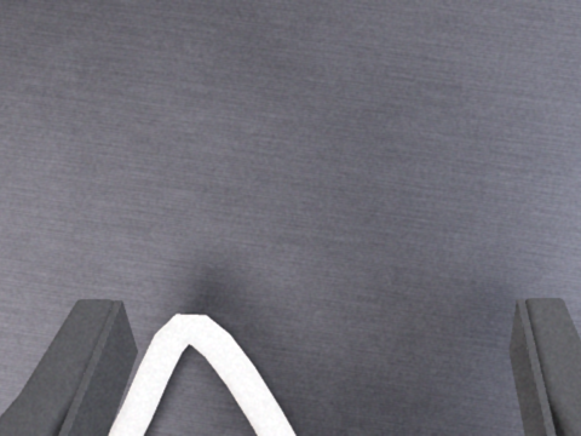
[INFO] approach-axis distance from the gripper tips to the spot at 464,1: 5 centimeters
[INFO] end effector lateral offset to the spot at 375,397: right by 1 centimeter
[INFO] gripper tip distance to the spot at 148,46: 7 centimeters
